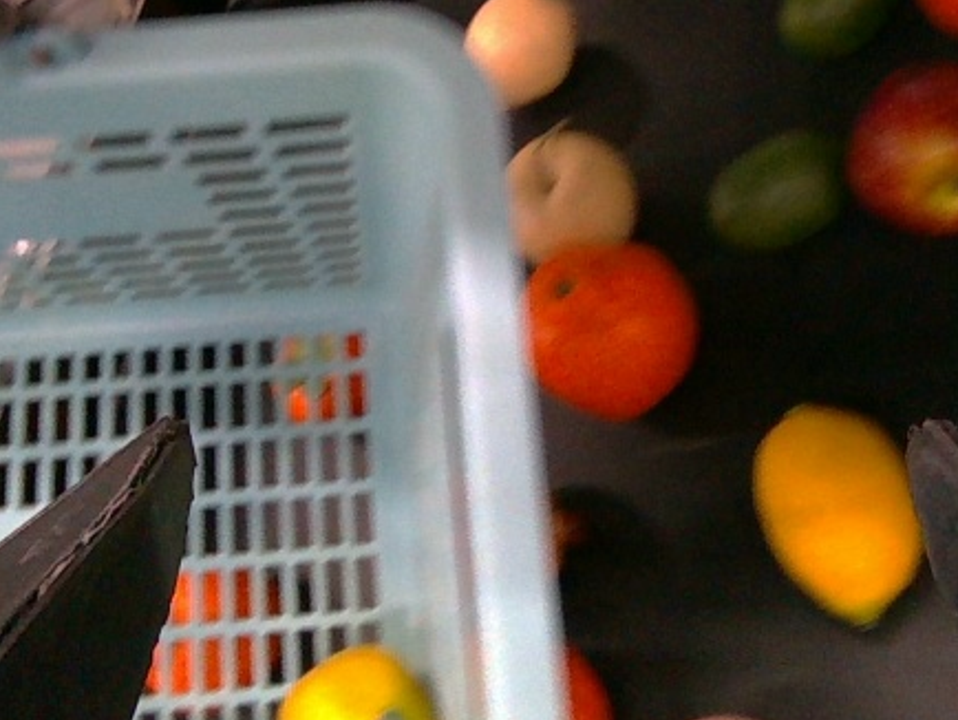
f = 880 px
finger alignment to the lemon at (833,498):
14.3 centimeters to the right and 20.3 centimeters down
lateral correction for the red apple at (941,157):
20.3 centimeters to the right
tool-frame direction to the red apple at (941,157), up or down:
down
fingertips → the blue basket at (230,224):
25.8 centimeters
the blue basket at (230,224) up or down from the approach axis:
down
